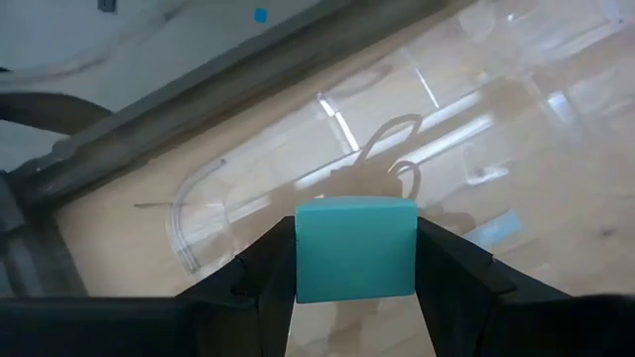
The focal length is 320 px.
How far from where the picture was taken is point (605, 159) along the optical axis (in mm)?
141

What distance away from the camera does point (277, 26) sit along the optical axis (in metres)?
0.136

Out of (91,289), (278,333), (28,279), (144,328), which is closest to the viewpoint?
(144,328)

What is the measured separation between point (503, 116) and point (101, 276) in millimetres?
209

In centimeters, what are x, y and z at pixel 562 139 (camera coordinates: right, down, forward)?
(10.9, -1.9, 14.3)

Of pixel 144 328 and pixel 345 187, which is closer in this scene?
pixel 144 328

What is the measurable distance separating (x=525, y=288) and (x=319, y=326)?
108mm

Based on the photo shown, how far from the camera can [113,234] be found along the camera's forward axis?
0.528 ft

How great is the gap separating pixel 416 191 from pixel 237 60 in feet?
0.323

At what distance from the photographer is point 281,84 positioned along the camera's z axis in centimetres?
15.1

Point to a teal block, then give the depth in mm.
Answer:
(355, 248), 91 mm

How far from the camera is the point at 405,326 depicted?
146mm

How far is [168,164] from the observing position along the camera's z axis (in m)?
0.159

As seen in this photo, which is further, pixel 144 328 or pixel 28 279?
pixel 28 279

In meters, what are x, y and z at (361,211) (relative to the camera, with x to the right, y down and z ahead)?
(0.012, 0.008, 0.090)

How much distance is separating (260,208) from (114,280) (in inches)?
3.28

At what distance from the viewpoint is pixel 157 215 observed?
159 millimetres

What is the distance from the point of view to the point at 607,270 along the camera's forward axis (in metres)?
0.139
